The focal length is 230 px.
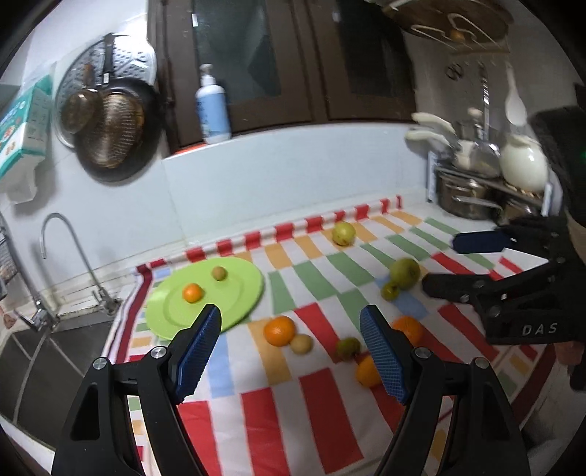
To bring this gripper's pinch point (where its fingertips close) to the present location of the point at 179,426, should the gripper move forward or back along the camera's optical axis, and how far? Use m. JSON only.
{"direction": "back", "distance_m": 0.088}

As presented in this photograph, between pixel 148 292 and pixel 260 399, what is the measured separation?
353 mm

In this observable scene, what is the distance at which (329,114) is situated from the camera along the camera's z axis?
516mm

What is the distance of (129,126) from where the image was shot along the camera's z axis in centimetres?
29.8

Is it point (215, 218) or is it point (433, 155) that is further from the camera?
point (433, 155)

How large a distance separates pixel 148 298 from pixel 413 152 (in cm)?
79.1

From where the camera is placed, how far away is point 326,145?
485 mm

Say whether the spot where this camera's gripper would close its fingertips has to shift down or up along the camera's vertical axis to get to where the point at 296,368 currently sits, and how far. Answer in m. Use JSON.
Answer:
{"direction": "down", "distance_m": 0.103}

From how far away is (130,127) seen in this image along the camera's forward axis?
301 millimetres

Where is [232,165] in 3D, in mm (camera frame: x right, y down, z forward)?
(-123, -178, 444)

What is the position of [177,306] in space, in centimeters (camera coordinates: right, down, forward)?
(-19.9, 10.2, 35.3)

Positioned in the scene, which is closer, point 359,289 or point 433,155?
point 359,289

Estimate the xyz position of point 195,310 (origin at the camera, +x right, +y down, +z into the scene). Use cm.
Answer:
(-15.9, 10.3, 34.2)

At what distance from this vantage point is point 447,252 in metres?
0.38

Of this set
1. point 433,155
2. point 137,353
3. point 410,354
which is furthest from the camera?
point 433,155

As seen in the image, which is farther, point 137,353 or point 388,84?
point 388,84

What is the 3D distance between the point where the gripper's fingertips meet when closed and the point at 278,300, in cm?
22.2

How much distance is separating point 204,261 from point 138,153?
0.27 m

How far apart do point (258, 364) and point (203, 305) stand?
0.16m

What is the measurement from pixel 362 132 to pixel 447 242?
1.095 feet

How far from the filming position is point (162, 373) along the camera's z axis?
6.3cm

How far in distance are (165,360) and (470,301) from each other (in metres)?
0.16

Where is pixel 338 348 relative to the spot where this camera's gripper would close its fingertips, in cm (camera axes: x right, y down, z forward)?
(5.4, 7.7, 10.1)

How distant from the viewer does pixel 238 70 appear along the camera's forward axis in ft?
1.34

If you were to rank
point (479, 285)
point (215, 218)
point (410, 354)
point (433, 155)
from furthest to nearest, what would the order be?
point (433, 155) → point (215, 218) → point (479, 285) → point (410, 354)

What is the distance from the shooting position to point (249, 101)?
0.45 metres

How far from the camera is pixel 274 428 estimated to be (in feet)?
0.56
